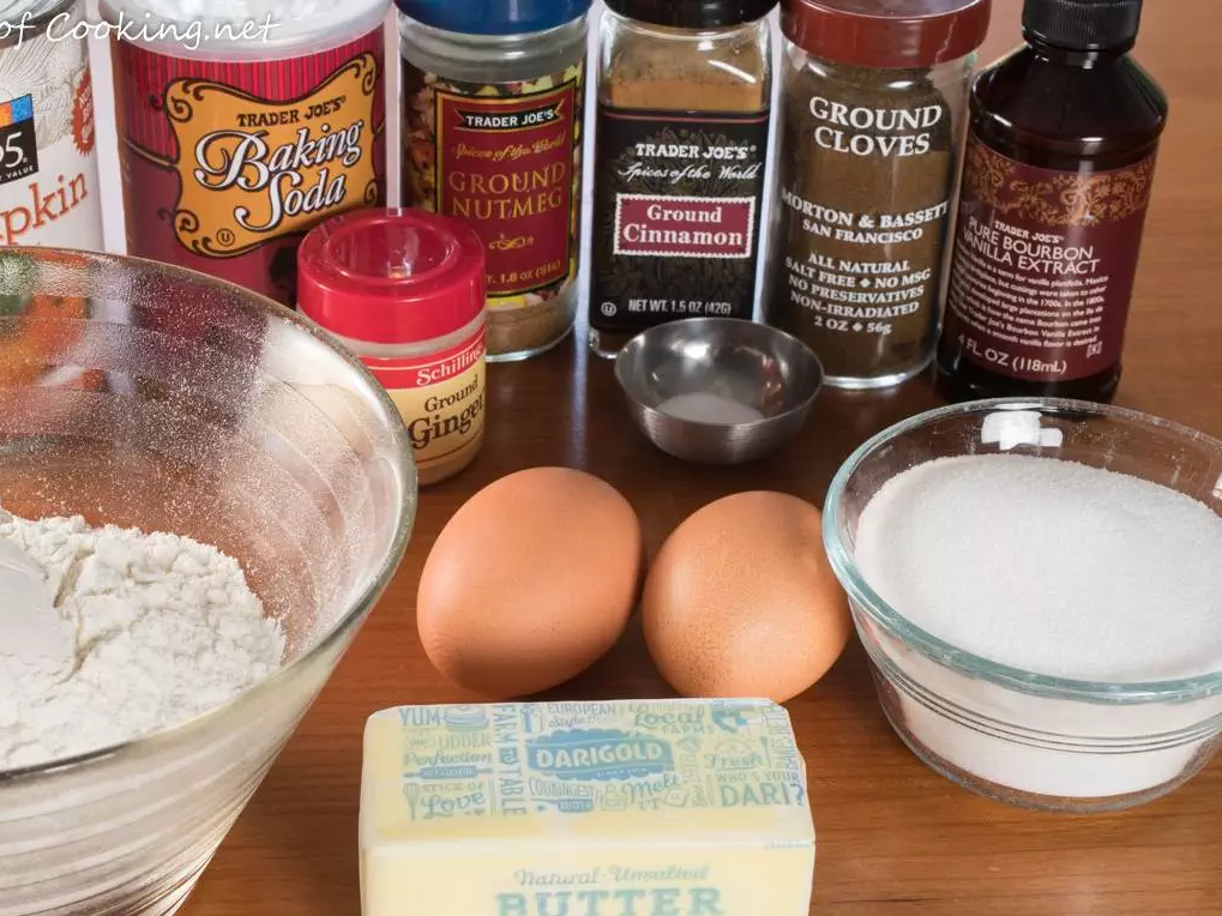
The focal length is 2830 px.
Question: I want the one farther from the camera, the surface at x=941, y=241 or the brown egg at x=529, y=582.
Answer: the surface at x=941, y=241

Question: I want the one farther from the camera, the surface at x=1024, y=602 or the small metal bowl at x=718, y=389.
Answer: the small metal bowl at x=718, y=389

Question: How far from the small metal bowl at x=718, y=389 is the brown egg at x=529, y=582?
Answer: 13.8 centimeters

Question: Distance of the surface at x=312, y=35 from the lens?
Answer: 69.9 centimeters

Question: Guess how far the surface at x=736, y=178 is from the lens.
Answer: 73.2 centimeters

